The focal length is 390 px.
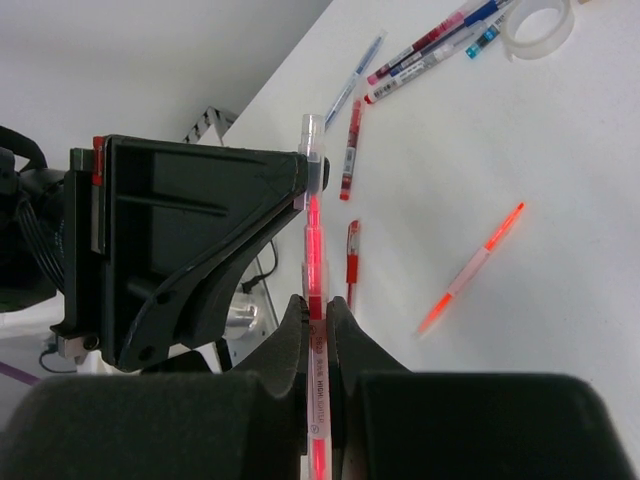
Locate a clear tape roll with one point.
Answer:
(539, 26)

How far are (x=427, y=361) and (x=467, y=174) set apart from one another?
168 millimetres

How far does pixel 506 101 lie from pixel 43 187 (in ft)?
1.124

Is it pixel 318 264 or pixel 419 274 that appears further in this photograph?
pixel 419 274

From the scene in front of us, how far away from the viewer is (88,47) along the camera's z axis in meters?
0.537

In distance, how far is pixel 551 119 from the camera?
0.307 metres

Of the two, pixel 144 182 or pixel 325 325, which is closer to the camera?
pixel 325 325

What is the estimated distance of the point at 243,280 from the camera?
0.501m

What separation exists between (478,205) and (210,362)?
1.345 feet

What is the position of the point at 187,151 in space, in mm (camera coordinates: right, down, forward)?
(-52, -35, 150)

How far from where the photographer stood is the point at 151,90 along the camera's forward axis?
620 mm

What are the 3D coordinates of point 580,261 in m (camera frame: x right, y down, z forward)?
(0.183, 0.013, 0.279)

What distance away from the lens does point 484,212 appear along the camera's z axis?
330mm

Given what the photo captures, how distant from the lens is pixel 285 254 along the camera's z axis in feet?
1.587

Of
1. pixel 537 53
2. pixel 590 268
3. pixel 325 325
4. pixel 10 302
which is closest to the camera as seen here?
pixel 325 325

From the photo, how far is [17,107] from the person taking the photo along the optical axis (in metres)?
0.569

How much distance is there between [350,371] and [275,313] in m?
0.416

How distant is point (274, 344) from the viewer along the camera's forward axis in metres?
0.095
